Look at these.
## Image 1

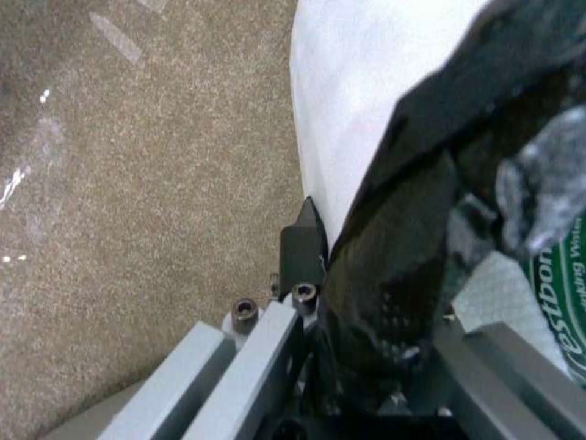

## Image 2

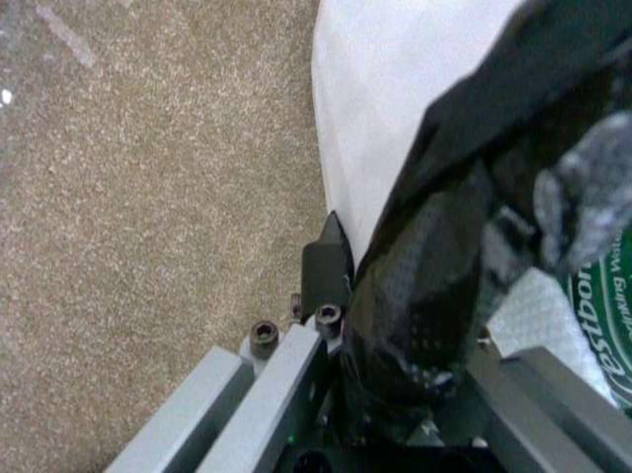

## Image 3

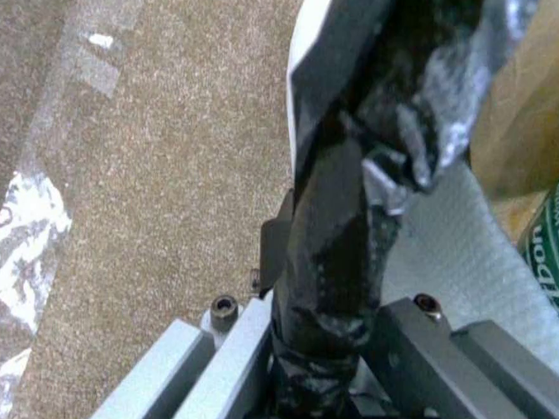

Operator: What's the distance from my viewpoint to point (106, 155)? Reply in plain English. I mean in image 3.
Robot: Point (106, 155) is at a depth of 262 mm.
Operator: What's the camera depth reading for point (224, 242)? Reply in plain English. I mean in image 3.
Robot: The distance between the camera and point (224, 242) comes out to 294 mm.
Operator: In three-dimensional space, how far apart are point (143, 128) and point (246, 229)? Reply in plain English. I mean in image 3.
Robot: Measured point to point, point (143, 128) and point (246, 229) are 116 mm apart.
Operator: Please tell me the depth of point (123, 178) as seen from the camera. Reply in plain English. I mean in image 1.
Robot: The depth of point (123, 178) is 306 mm.
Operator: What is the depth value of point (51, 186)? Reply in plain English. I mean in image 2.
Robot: Seen from the camera, point (51, 186) lies at a depth of 235 mm.
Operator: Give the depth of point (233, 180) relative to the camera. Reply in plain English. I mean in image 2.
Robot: By my estimate, point (233, 180) is 296 mm from the camera.
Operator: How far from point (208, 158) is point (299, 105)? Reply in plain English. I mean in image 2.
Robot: The 3D distance between point (299, 105) and point (208, 158) comes to 97 mm.
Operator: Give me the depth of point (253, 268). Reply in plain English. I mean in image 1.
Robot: Looking through the camera, point (253, 268) is about 382 mm away.
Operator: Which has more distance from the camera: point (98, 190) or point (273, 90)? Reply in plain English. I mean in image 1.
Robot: Depth comparison of point (273, 90) and point (98, 190): the farther is point (273, 90).
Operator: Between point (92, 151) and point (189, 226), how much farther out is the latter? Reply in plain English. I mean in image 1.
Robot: Subtracting the depth of point (92, 151) from that of point (189, 226) gives 50 mm.
